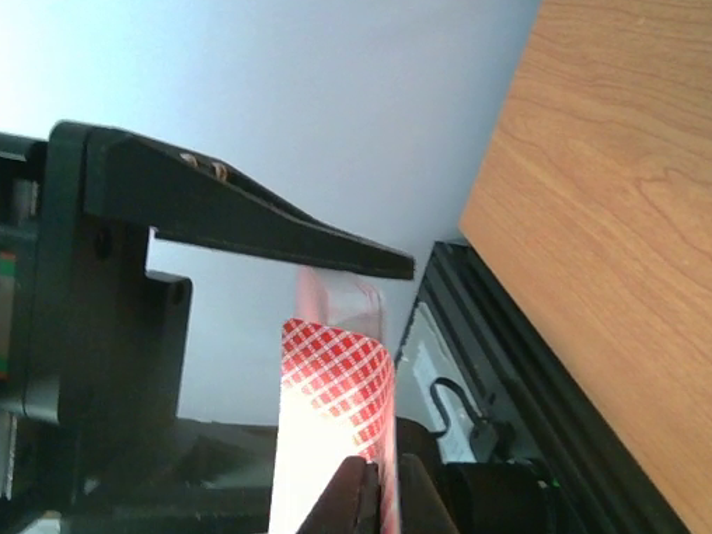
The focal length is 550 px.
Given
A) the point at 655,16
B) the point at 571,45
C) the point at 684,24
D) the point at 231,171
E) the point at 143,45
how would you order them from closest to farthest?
the point at 231,171 < the point at 684,24 < the point at 655,16 < the point at 571,45 < the point at 143,45

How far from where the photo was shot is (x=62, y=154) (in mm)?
122

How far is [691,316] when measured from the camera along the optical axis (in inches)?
10.01

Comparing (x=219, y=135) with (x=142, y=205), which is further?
(x=219, y=135)

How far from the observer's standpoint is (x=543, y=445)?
344mm

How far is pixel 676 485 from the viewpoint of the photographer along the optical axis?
24.6 centimetres

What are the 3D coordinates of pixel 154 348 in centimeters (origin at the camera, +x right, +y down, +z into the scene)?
(-6.2, 2.5, 17.1)

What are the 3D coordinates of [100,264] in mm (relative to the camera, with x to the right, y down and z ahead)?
(-61, -1, 134)

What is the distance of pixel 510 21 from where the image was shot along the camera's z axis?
0.48m

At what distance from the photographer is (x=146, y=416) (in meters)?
0.17

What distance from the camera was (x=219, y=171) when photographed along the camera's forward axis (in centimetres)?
16.0

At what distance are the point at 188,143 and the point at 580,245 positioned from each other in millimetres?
336

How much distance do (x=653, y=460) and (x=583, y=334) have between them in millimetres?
87

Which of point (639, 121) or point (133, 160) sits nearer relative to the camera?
point (133, 160)

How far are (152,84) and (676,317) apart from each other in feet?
1.37

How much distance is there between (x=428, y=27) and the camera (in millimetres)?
471

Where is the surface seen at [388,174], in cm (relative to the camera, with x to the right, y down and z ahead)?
(3.2, -8.9, 53.3)

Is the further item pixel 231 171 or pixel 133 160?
pixel 231 171

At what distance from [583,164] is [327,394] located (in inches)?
11.68

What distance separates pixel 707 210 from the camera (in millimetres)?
255

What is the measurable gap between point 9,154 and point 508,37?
0.45 meters

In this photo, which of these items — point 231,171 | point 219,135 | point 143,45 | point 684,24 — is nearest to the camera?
point 231,171

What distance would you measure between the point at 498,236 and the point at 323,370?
35.3 cm
